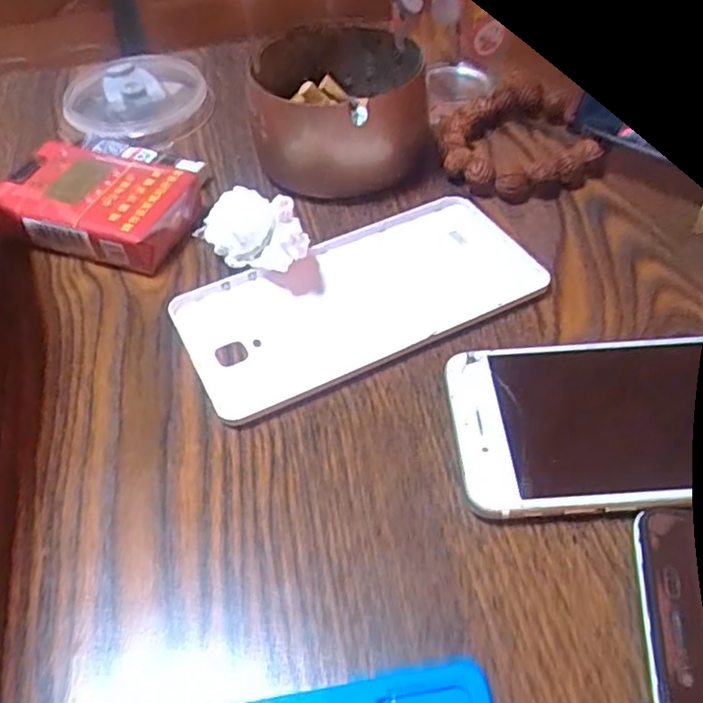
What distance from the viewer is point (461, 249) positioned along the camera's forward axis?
0.302m

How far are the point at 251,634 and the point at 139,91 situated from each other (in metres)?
0.325

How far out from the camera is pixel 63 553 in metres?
0.214

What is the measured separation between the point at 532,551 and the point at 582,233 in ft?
0.511

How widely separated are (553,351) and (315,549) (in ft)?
0.367

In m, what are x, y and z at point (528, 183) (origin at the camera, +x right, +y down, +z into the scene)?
(0.083, -0.078, 0.316)

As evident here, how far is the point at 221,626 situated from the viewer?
0.644ft

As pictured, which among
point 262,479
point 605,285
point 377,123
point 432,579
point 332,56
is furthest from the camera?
point 332,56

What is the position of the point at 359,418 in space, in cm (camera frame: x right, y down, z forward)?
(0.3, 2.4, 24.5)

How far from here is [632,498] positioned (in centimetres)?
20.6

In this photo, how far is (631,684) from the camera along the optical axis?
0.584 ft

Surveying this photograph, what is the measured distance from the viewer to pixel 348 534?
0.210 metres

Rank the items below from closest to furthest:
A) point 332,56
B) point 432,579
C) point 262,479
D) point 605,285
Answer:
point 432,579
point 262,479
point 605,285
point 332,56

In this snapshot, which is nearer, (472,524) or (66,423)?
(472,524)

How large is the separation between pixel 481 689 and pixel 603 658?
0.034 metres

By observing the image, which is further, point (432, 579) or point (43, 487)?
point (43, 487)

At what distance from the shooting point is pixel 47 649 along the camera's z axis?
19.4 cm

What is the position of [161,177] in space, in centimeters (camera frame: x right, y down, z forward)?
(-8.7, -8.0, 31.0)

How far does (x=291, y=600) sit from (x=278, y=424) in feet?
0.209

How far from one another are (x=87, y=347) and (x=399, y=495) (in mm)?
142

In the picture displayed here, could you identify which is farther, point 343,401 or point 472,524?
point 343,401

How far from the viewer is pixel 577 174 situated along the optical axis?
1.051ft

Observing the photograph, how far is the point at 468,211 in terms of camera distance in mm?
306
